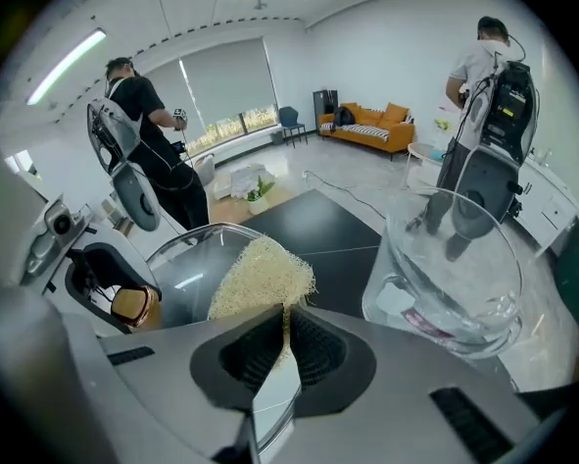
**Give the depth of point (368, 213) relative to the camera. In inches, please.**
48.9 inches from the camera.

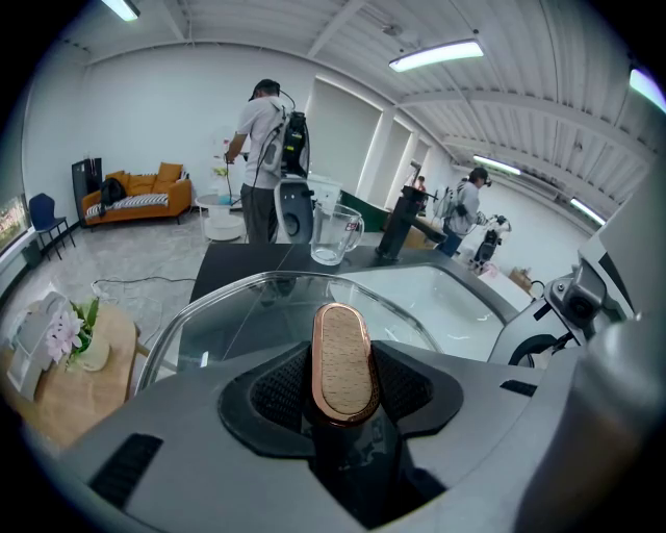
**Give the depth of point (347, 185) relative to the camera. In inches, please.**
123.8 inches from the camera.

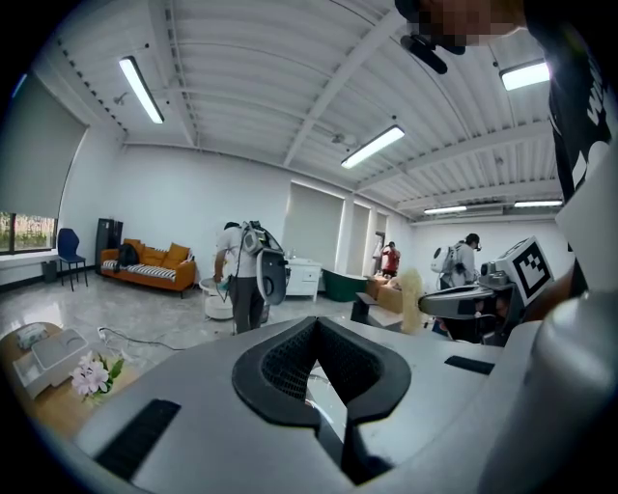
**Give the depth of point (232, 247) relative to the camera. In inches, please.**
47.0 inches from the camera.

